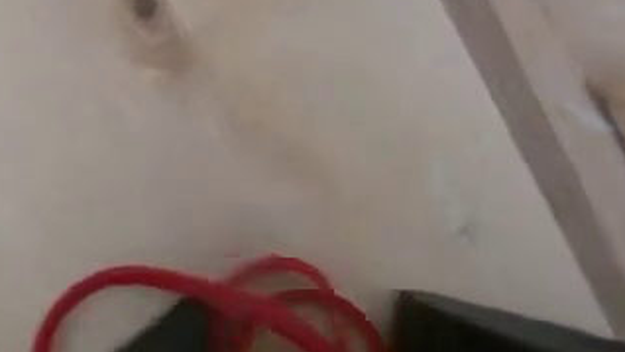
Give the 3D distance separating the surface at <166, 191> and the surface at <77, 81>. Use metres. Answer in JSON.
Answer: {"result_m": 0.022}
Depth estimate for the surface at <409, 236>, please. Use metres. Answer in JSON.
Answer: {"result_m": 0.097}
What distance separates the surface at <272, 292> from the camera, in metres? Answer in JSON.
Answer: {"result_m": 0.096}
Along the viewing direction, how far away is the surface at <122, 193>, in metres? Answer in JSON.
Answer: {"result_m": 0.094}
What distance is there between the surface at <272, 292> and the surface at <124, 252>, in metres? Answer in JSON.
Answer: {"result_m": 0.023}
